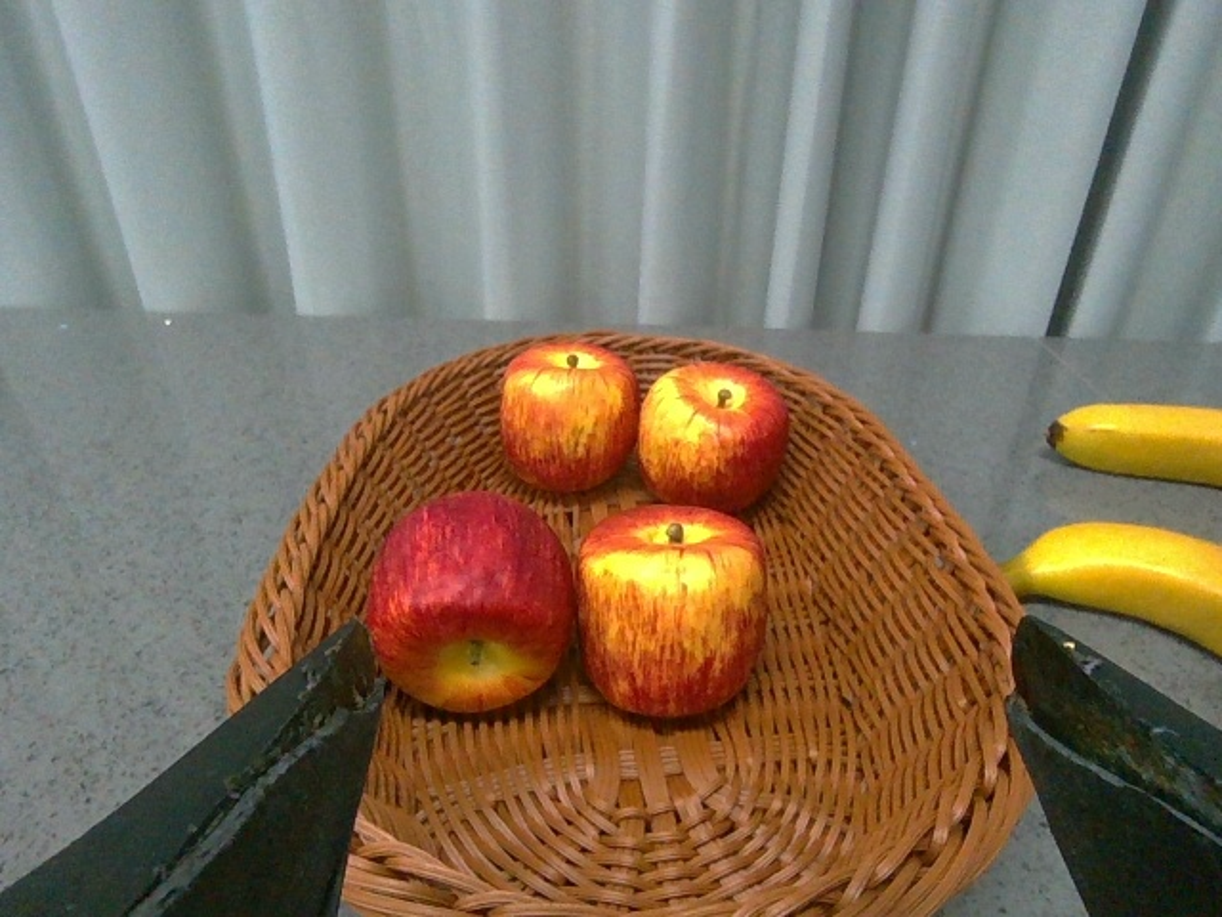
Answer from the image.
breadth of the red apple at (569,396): 6.5 cm
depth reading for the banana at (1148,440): 42.9 cm
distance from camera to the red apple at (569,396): 35.6 cm
